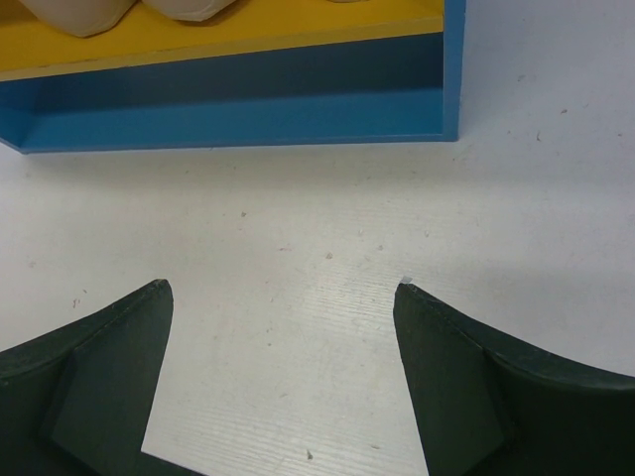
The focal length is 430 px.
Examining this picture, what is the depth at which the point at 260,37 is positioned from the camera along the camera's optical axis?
0.274 m

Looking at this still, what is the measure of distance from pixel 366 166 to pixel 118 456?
12.62 inches

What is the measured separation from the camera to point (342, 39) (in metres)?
0.266

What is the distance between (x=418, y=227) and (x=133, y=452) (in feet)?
0.937

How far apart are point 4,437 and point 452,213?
1.097 ft

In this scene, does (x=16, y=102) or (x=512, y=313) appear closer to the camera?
(x=512, y=313)

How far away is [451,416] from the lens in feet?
0.327

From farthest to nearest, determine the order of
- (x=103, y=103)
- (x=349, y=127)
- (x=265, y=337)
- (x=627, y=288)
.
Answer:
(x=103, y=103), (x=349, y=127), (x=265, y=337), (x=627, y=288)

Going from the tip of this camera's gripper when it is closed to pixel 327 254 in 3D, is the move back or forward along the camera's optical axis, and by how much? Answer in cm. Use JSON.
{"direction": "forward", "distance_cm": 22.1}

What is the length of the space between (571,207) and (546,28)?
165 mm

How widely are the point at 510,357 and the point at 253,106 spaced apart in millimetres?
391

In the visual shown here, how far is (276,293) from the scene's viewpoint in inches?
14.62

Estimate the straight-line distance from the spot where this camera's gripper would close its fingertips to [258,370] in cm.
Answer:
22.9

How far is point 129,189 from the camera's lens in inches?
17.72

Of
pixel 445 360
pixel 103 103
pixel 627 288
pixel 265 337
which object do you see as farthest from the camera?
pixel 103 103

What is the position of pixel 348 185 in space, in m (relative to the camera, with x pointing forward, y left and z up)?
(0.383, -0.027, 0.046)

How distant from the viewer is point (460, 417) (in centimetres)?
9.5

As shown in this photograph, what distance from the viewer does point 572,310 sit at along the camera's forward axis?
310 millimetres

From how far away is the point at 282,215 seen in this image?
15.45 inches

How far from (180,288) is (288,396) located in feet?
0.470

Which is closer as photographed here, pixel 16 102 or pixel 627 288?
pixel 627 288

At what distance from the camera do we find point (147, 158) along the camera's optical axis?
456 mm

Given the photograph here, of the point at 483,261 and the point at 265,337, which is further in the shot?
the point at 265,337

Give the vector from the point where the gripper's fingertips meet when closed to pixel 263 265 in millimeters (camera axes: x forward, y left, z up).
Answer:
(233, 36, -6)

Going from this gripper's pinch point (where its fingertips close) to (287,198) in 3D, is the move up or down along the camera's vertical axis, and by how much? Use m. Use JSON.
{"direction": "up", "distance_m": 0.054}

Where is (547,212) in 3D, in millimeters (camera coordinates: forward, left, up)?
(334, -172, 19)

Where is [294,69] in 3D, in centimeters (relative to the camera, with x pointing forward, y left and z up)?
(42.9, 2.4, 16.8)
